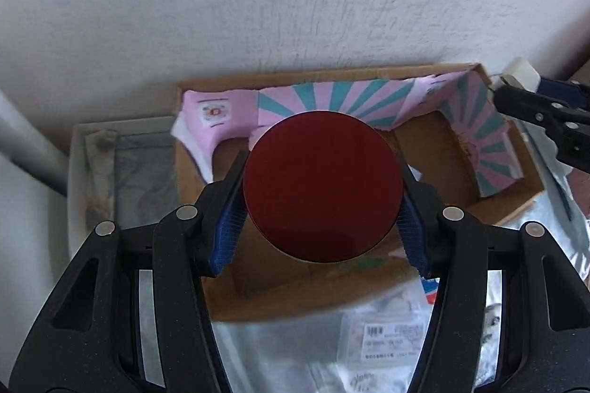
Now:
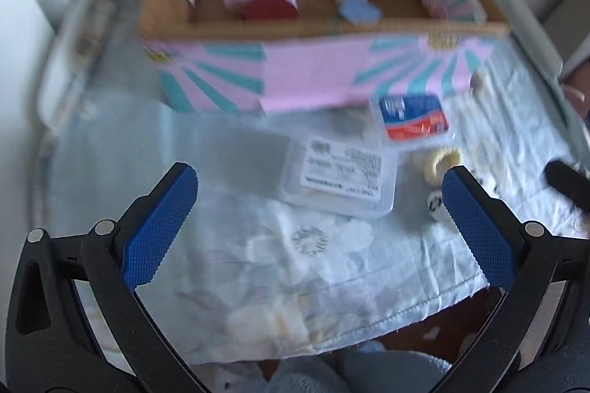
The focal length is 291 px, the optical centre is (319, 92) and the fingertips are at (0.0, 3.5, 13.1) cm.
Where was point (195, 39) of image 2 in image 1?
[248, 322]
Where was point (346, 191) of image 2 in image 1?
[396, 357]
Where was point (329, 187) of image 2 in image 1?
[383, 358]
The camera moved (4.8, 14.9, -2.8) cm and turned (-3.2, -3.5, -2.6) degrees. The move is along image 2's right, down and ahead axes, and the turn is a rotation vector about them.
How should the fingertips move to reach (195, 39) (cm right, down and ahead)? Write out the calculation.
In image 1: (248, 322)
Lens distortion: too large to triangulate
Depth ~ 16.7 cm
Right of the camera ~ -7.7 cm
Down from the camera ~ -3.3 cm
Offset = (right, down, depth) - fingertips = (-7.7, -3.3, 16.7) - (0.0, 3.5, 13.1) = (-7.7, -6.8, 3.6) cm
Would the fingertips close on that exact spot? no
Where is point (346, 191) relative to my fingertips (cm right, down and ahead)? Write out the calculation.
In image 1: (396, 357)
Lens distortion: too large to triangulate
Depth ~ 20.6 cm
Right of the camera ~ 2.0 cm
Down from the camera ~ 7.4 cm
Offset = (right, down, depth) - fingertips = (2.0, 7.4, 20.6) - (0.0, 3.5, 13.1) = (2.0, 3.9, 7.5) cm
Would the fingertips close on that exact spot? no
